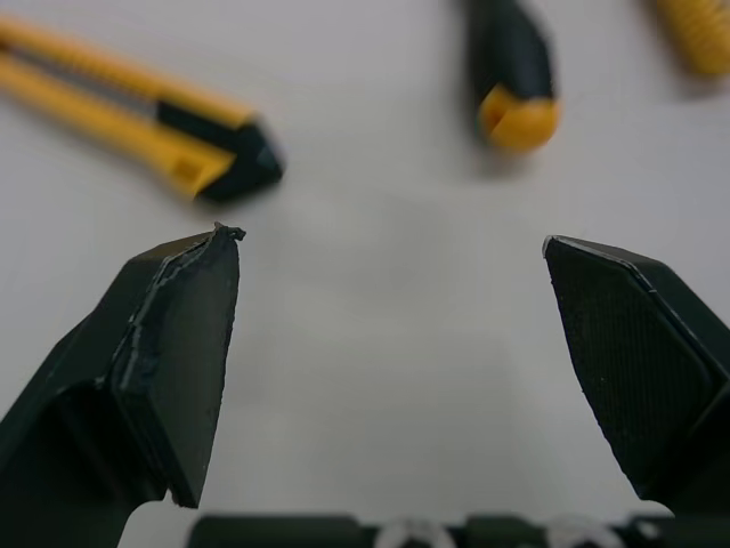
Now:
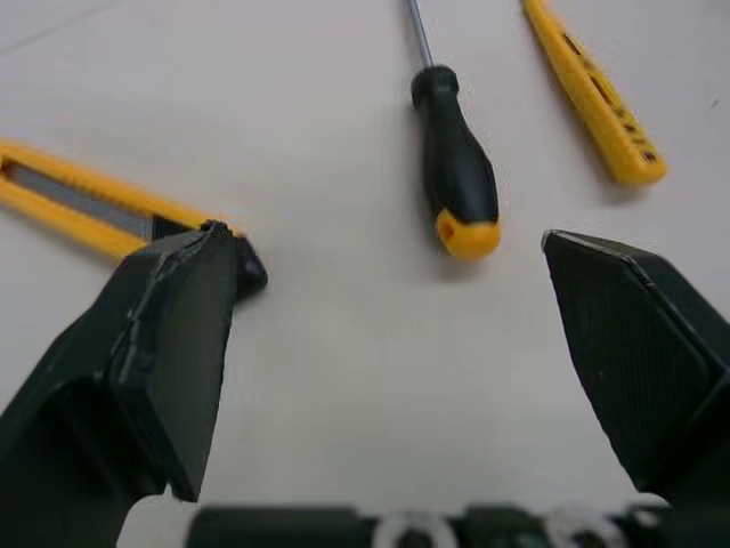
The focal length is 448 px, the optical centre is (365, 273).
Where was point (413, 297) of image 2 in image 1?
[449, 193]
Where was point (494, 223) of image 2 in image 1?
[550, 106]
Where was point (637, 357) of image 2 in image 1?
on the gripper
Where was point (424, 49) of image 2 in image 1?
out of view
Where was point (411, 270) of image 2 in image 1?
[448, 164]
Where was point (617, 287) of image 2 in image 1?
on the gripper
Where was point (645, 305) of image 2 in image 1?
on the gripper
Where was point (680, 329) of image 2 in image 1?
on the gripper
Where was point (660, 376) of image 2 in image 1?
on the gripper
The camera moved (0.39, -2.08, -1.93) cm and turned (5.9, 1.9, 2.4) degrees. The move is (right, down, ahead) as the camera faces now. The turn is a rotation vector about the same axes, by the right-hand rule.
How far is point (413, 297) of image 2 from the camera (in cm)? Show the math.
In image 1: (449, 193)
Lens distortion: small
Corrected for the turn = (449, 193) rotated by (-5.9, -1.9, -2.4) degrees = (430, 237)
Parallax in y = 237 − 297 = -60 px
Pixels from centre = 237 − 273 = -36 px
Depth = (focal length × move down − pixels from centre × move ahead) / parallax = (448 × (-2.08) − (-36) × (-1.93)) / (-60) = (-931.84 − 69.48) / (-60) = -1001.32 / (-60) = 16.7 cm
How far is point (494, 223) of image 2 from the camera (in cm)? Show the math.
In image 1: (550, 106)
Lens distortion: small
Corrected for the turn = (550, 106) rotated by (-5.9, -1.9, -2.4) degrees = (521, 152)
Parallax in y = 152 − 223 = -71 px
Pixels from centre = 152 − 273 = -121 px
Depth = (focal length × move down − pixels from centre × move ahead) / parallax = (448 × (-2.08) − (-121) × (-1.93)) / (-71) = (-931.84 − 233.53) / (-71) = -1165.37 / (-71) = 16.4 cm
